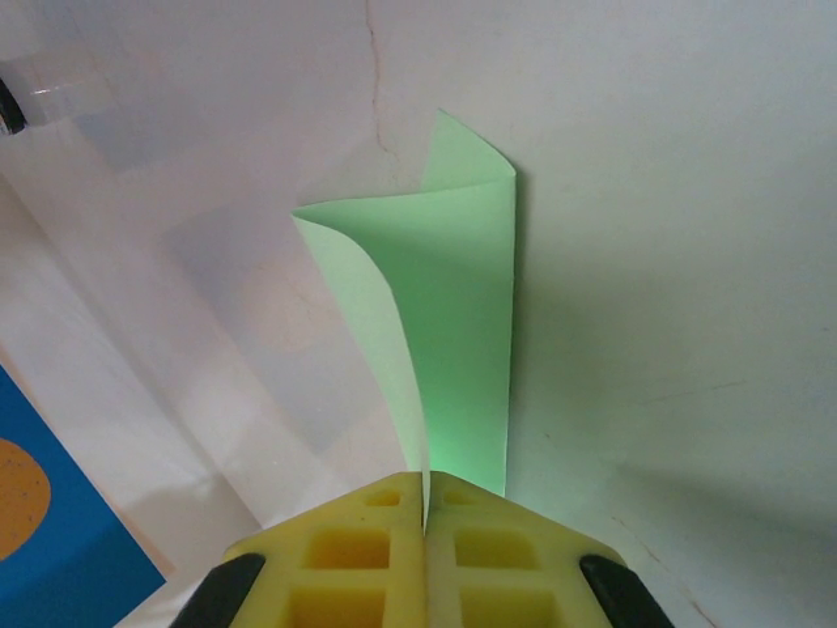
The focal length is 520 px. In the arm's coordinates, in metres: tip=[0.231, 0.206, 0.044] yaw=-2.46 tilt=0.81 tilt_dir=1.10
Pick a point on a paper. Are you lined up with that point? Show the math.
Paper: at (458, 301)
Where the gripper would land if it went straight down: (533, 389)
Offset right in the picture ~ -0.016 m
Offset up in the picture ~ 0.022 m
Picture right, in the arm's axes = (cos(yaw), sin(yaw)) = (cos(-2.46), sin(-2.46)) = (-0.777, -0.630)
Picture up, in the arm's axes = (-sin(yaw), cos(yaw)) = (0.630, -0.777)
Move = offset right * picture right + offset up * picture up = -0.016 * (-0.777, -0.630) + 0.022 * (0.630, -0.777) = (0.026, -0.007) m
Goal = tip + move = (0.231, 0.206) + (0.026, -0.007) = (0.257, 0.199) m
Distance to move = sqrt(0.026**2 + (-0.007)**2) = 0.027 m
Lined up (within 0.02 m)? 0.027 >= 0.02, so no
